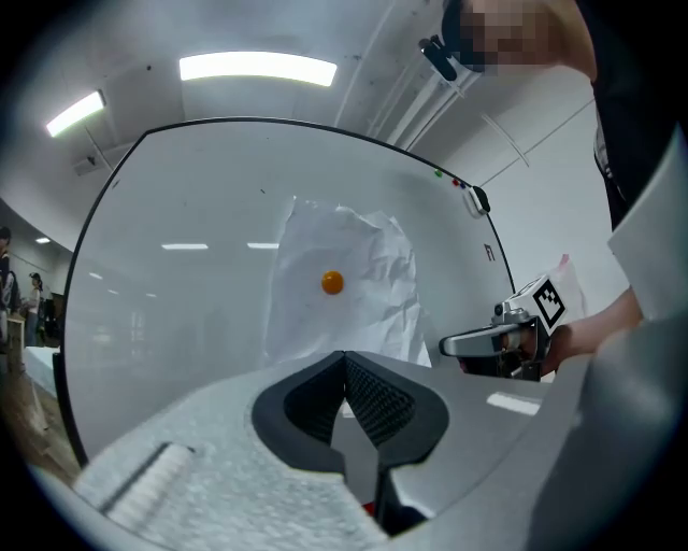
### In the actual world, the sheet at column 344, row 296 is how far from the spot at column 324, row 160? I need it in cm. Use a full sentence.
From the sheet at column 344, row 296 to the spot at column 324, row 160 it is 28.4 centimeters.

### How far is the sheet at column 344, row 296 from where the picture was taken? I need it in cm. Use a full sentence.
Measured from the camera, the sheet at column 344, row 296 is 22.2 centimeters away.

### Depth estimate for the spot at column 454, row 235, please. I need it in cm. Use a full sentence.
The spot at column 454, row 235 has a depth from the camera of 36.7 centimeters.

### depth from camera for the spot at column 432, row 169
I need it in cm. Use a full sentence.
Measured from the camera, the spot at column 432, row 169 is 45.5 centimeters away.

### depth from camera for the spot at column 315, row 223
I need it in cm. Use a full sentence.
From the viewpoint of this photo, the spot at column 315, row 223 is 24.4 centimeters away.

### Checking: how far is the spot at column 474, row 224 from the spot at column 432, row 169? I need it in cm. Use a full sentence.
Measured in 3D, the distance from the spot at column 474, row 224 to the spot at column 432, row 169 is 23.1 centimeters.

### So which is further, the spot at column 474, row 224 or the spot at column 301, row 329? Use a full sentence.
Of the spot at column 474, row 224 and the spot at column 301, row 329, the one sitting further away is the spot at column 474, row 224.

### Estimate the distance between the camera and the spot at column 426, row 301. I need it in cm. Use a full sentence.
The photo places the spot at column 426, row 301 at a depth of 27.0 centimeters.

